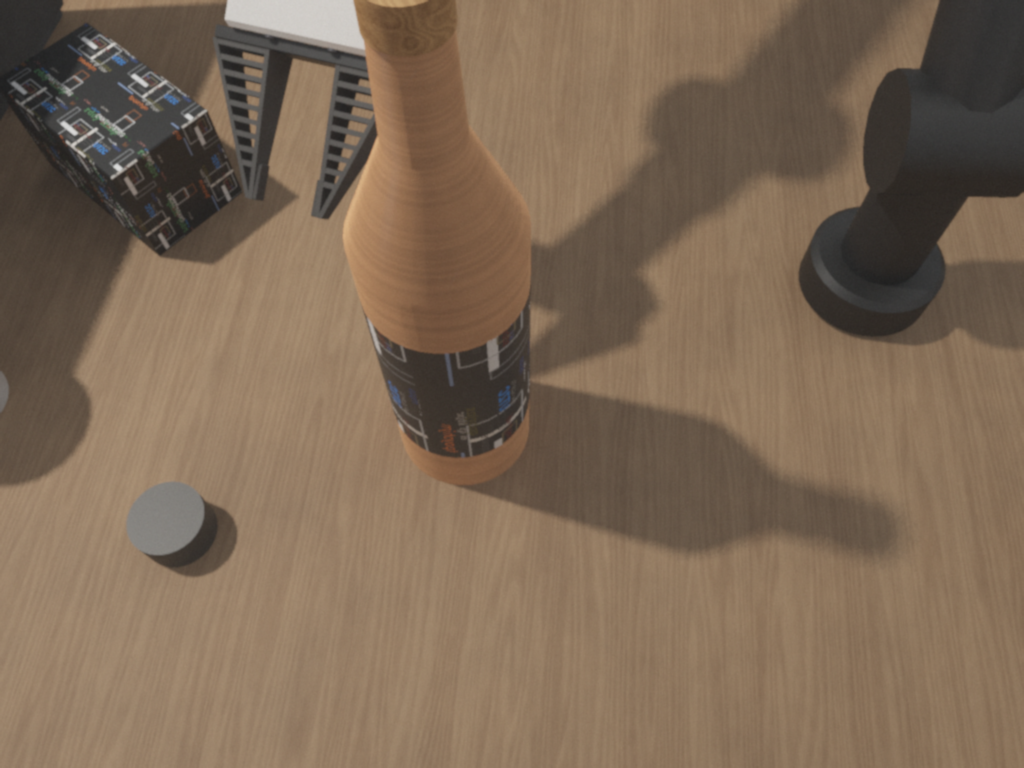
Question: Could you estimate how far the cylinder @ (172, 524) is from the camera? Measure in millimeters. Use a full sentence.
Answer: The distance between the lens and the cylinder @ (172, 524) is 457mm.

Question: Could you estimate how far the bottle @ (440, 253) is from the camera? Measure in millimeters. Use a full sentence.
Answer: The distance between the lens and the bottle @ (440, 253) is 313mm.

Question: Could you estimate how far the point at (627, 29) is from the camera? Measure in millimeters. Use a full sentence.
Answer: The distance between the lens and the point at (627, 29) is 670mm.

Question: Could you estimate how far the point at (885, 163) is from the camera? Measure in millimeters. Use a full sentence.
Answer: The distance between the lens and the point at (885, 163) is 433mm.

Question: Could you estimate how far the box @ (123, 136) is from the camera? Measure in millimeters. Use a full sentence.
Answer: The distance between the lens and the box @ (123, 136) is 518mm.

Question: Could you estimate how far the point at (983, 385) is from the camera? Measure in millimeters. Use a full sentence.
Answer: The distance between the lens and the point at (983, 385) is 517mm.

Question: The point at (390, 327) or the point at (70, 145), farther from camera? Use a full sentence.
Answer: Depth comparison of the point at (390, 327) and the point at (70, 145): the farther is the point at (70, 145).

